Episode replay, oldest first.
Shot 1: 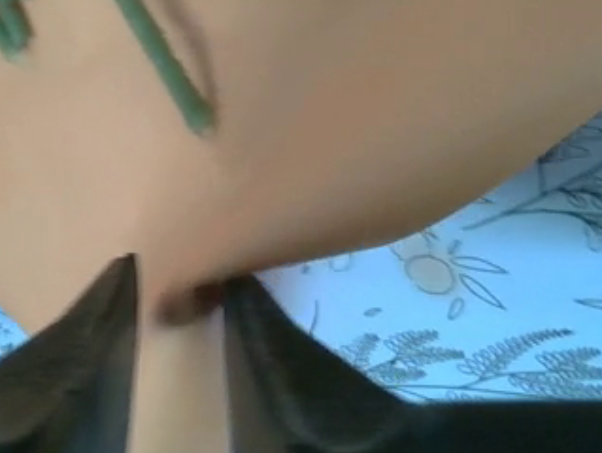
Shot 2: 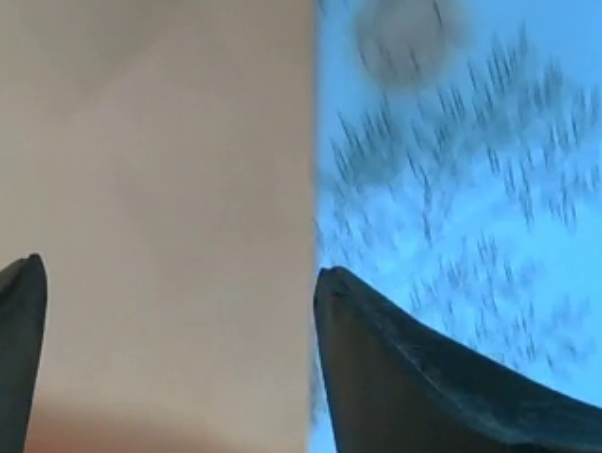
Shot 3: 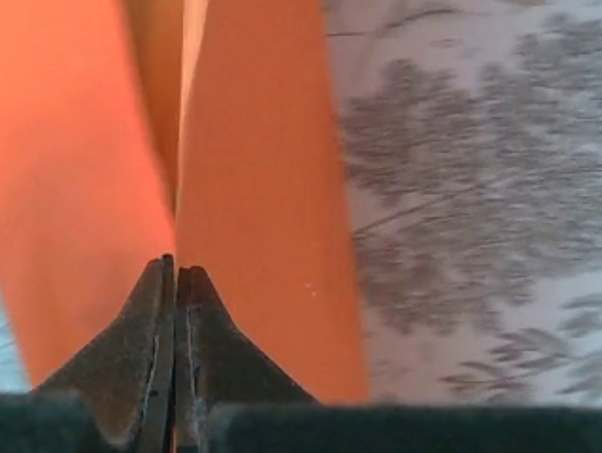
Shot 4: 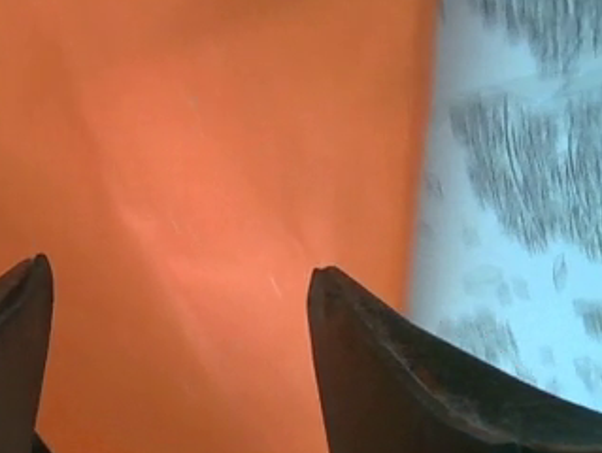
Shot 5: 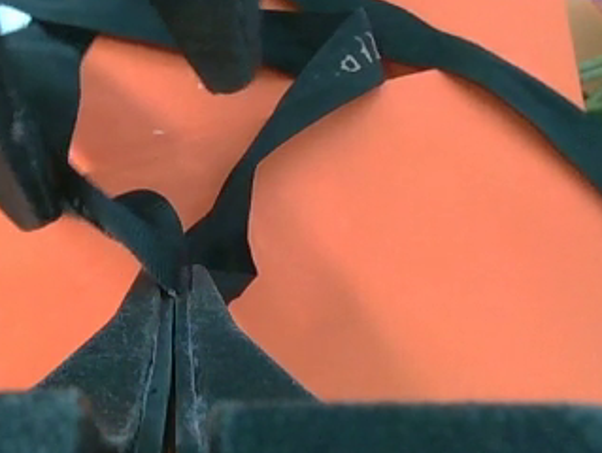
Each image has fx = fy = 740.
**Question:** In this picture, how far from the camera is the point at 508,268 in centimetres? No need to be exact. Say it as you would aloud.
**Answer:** Twenty-three centimetres

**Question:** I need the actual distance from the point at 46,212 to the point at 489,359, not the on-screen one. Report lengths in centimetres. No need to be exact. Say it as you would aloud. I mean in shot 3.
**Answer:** Twenty-two centimetres

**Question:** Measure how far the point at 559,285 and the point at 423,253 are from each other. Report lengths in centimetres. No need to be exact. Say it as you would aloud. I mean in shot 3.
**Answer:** Five centimetres

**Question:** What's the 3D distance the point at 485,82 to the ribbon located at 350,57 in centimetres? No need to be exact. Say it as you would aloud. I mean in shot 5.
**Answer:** Five centimetres

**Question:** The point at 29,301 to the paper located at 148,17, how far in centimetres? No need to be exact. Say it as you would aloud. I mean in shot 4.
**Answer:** Fourteen centimetres

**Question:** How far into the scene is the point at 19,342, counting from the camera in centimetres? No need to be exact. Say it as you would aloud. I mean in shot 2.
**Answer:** Twelve centimetres

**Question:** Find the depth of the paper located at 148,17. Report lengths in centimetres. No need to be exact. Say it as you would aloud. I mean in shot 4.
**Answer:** Twenty-four centimetres

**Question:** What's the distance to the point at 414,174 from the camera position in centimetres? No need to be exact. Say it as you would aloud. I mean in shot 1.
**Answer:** Fourteen centimetres

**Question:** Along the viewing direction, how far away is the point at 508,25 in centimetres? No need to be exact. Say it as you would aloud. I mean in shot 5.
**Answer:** Twenty-seven centimetres

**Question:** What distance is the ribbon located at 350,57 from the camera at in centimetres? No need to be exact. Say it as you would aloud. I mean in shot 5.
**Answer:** Twenty-three centimetres

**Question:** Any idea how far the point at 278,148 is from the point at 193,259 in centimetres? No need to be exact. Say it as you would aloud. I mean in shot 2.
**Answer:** Four centimetres

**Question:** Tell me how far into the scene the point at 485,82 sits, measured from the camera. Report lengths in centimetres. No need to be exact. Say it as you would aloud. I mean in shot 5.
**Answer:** Twenty-five centimetres

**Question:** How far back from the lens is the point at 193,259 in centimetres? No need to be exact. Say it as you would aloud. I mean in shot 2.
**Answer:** Eighteen centimetres

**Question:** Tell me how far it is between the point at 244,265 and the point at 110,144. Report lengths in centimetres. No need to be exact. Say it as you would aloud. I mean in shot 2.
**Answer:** Four centimetres

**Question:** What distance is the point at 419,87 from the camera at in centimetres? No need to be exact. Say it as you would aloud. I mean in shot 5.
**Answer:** Twenty-five centimetres

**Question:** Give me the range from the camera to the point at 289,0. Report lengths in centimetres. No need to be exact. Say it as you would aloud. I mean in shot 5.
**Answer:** Twenty-six centimetres

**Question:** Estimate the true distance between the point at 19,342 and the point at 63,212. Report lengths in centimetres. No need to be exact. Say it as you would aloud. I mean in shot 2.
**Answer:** Six centimetres

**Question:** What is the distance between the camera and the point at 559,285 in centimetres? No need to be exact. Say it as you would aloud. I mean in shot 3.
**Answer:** Twenty-seven centimetres

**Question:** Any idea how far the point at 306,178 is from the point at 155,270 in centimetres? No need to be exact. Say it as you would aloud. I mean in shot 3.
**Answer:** Fourteen centimetres

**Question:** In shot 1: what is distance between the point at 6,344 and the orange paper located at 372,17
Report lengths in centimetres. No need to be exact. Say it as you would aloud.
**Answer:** Twenty-four centimetres

